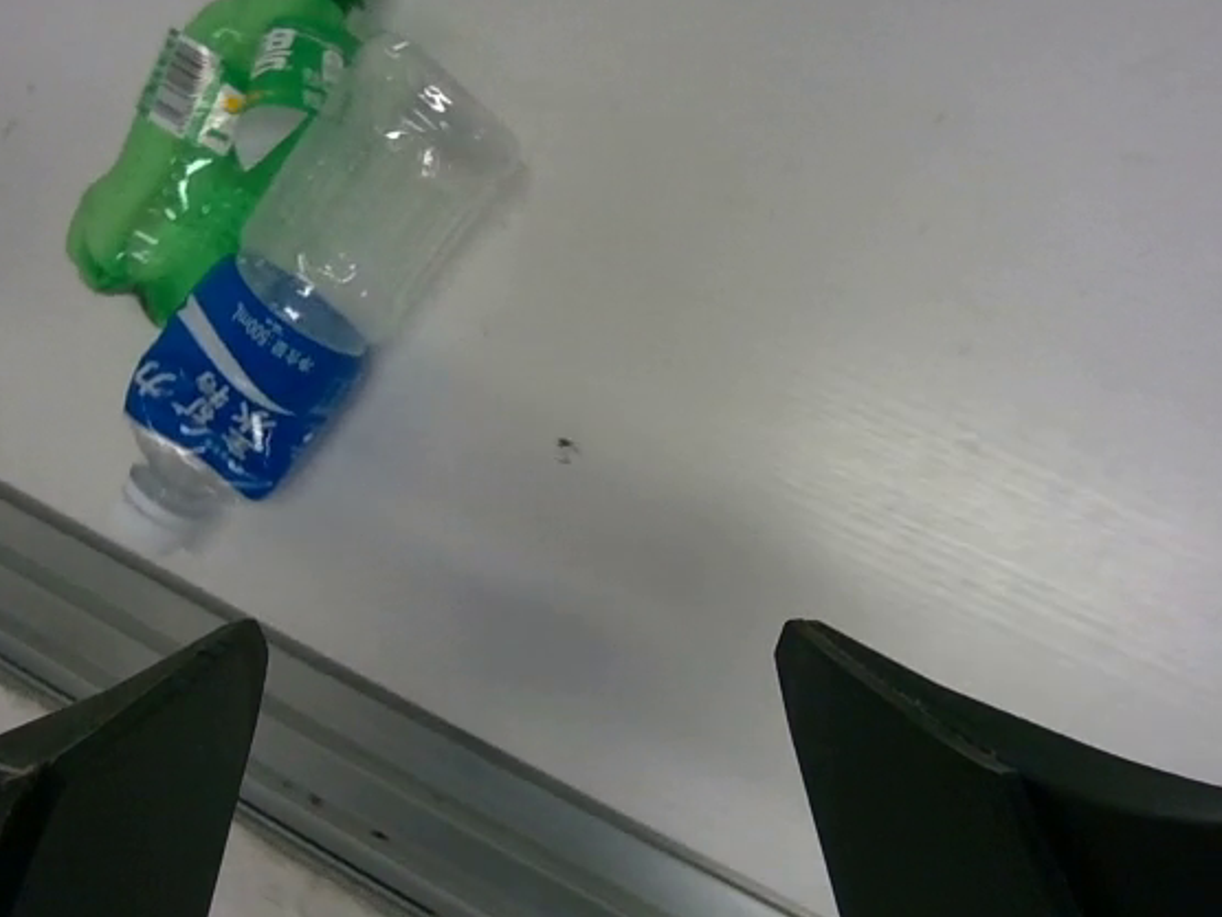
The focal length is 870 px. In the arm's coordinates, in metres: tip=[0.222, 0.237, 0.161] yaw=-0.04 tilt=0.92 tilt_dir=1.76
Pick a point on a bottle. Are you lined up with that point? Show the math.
Bottle: at (403, 159)
Spot straight below the gripper: (656, 587)
Error right in the image ~ -0.077 m
Error up in the image ~ 0.147 m
Image right, in the arm's axes = (cos(yaw), sin(yaw)) = (cos(-0.04), sin(-0.04)) = (0.999, -0.040)
Image up, in the arm's axes = (-sin(yaw), cos(yaw)) = (0.040, 0.999)
Move = error right * image right + error up * image up = -0.077 * (0.999, -0.040) + 0.147 * (0.040, 0.999) = (-0.071, 0.150) m
Target = tip + move = (0.222, 0.237) + (-0.071, 0.150) = (0.151, 0.387) m
Distance to move = sqrt((-0.071)**2 + 0.150**2) = 0.166 m
Lined up (within 0.02 m)? 0.166 >= 0.02, so no
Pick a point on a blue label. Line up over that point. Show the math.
Blue label: at (242, 390)
Spot straight below the gripper: (656, 587)
Error right in the image ~ -0.134 m
Error up in the image ~ 0.070 m
Image right, in the arm's axes = (cos(yaw), sin(yaw)) = (cos(-0.04), sin(-0.04)) = (0.999, -0.040)
Image up, in the arm's axes = (-sin(yaw), cos(yaw)) = (0.040, 0.999)
Move = error right * image right + error up * image up = -0.134 * (0.999, -0.040) + 0.070 * (0.040, 0.999) = (-0.131, 0.075) m
Target = tip + move = (0.222, 0.237) + (-0.131, 0.075) = (0.091, 0.312) m
Distance to move = sqrt((-0.131)**2 + 0.075**2) = 0.151 m
Already lined up (within 0.02 m)? 0.151 >= 0.02, so no
